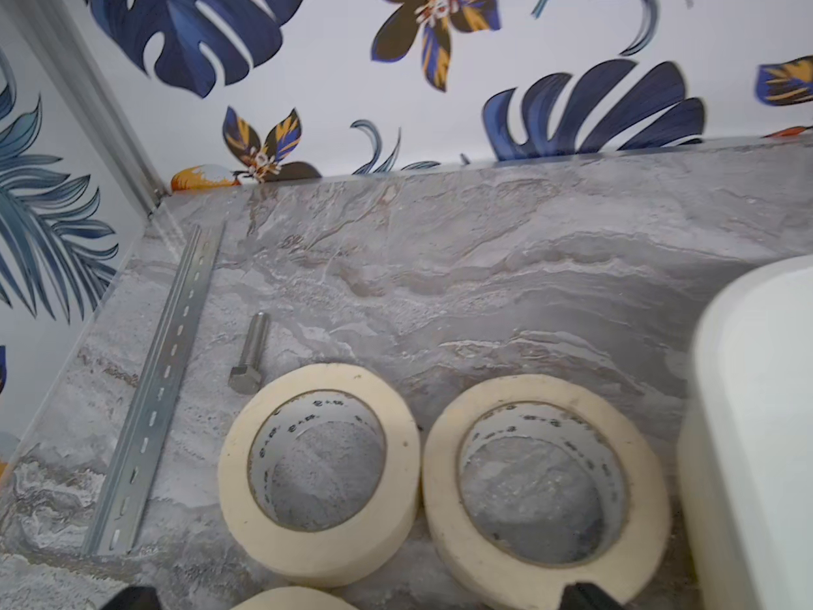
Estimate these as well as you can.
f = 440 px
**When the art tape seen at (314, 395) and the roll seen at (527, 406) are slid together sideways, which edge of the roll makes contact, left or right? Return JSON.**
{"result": "left"}

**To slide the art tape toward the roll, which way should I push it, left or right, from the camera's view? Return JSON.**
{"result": "right"}

